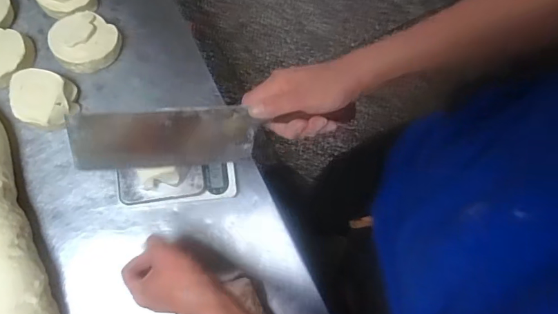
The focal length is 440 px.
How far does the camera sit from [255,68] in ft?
5.342

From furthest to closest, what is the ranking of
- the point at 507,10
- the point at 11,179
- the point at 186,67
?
the point at 186,67 → the point at 11,179 → the point at 507,10

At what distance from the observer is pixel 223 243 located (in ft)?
2.183

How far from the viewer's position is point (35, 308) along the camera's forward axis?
54.4 cm

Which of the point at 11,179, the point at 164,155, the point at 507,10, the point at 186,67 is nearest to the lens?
the point at 507,10

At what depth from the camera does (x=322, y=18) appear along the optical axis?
5.679 feet

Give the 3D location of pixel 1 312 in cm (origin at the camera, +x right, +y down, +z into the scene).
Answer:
(-34.4, 19.3, 51.8)

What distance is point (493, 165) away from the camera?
14.96 inches

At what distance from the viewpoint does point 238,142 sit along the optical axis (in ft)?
1.766

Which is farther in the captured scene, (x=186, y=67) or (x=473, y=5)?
(x=186, y=67)

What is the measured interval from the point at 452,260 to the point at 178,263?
26.5 centimetres

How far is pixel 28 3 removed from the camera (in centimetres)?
70.6

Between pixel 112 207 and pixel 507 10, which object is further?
pixel 112 207

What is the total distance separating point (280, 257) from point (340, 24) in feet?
4.189

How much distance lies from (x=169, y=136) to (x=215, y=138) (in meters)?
0.057

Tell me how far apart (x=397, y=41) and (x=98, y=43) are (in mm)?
445

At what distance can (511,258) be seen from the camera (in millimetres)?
306

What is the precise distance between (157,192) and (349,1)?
55.48 inches

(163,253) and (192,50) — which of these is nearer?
(163,253)

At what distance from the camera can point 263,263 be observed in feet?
2.192

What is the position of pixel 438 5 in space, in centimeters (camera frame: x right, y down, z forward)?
(63.4, -61.9, 185.7)

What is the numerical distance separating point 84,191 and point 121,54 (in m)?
0.232

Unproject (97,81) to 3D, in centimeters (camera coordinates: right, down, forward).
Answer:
(-30.0, -12.5, 69.0)
